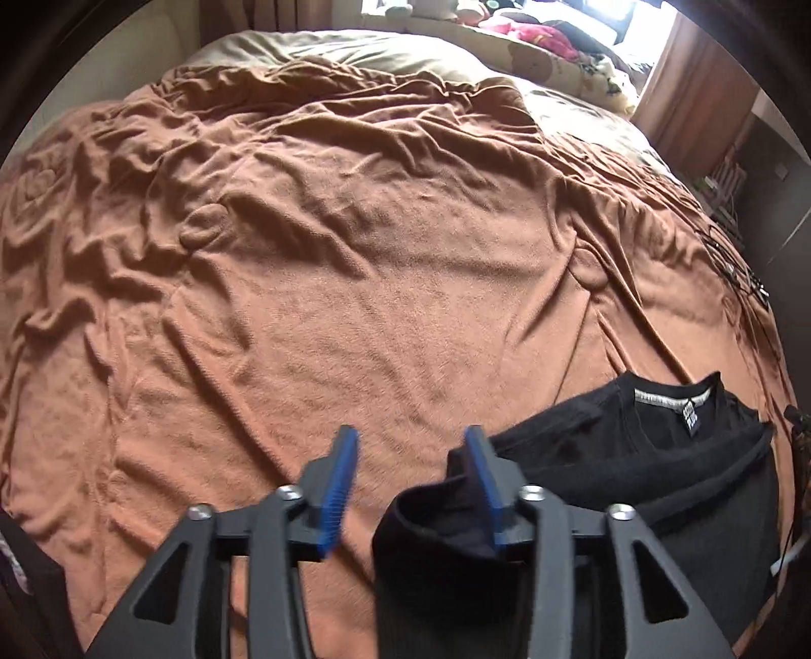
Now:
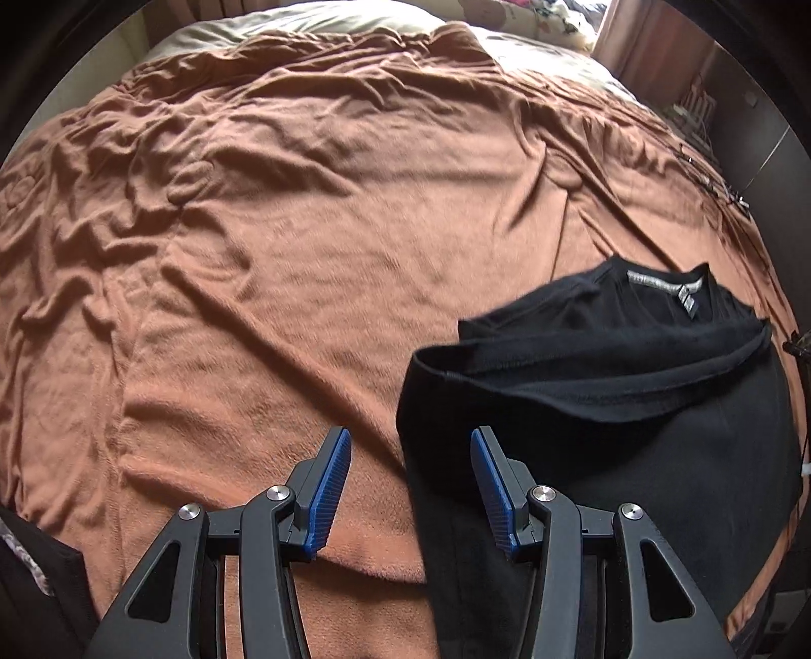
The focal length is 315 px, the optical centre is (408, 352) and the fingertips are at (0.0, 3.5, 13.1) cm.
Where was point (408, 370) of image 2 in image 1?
[389, 511]
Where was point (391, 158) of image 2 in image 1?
[412, 237]
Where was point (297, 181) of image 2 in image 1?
[310, 251]
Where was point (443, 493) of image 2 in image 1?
[410, 610]
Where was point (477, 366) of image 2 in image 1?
[458, 502]
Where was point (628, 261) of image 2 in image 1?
[638, 377]
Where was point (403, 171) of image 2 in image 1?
[422, 255]
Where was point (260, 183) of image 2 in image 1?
[272, 245]
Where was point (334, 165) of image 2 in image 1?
[351, 238]
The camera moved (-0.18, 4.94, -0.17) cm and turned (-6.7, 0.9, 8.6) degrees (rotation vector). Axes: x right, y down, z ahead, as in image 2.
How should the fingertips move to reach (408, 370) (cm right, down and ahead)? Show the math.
Match in image 1: (389, 511)
Lens distortion: too large to triangulate
Depth ≈ 13.9 cm
Right of the camera = (x - centre x) · depth / focal length = (408 - 408) · 13.9 / 315 = 0.0 cm
Down from the camera = (y - centre y) · depth / focal length = (370 - 352) · 13.9 / 315 = 0.8 cm
From the fingertips = (right, down, depth) - fingertips = (0.0, 0.8, 13.9) - (0.0, 3.5, 13.1) = (0.0, -2.7, 0.8) cm
Between the fingers? no
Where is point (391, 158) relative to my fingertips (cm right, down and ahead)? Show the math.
Match in image 1: (412, 237)
Lens distortion: too large to triangulate
Depth ≈ 24.4 cm
Right of the camera ≈ -1.6 cm
Down from the camera ≈ -17.5 cm
From the fingertips = (right, down, depth) - fingertips = (-1.6, -17.5, 24.4) - (0.0, 3.5, 13.1) = (-1.6, -21.0, 11.3) cm
Between the fingers? no
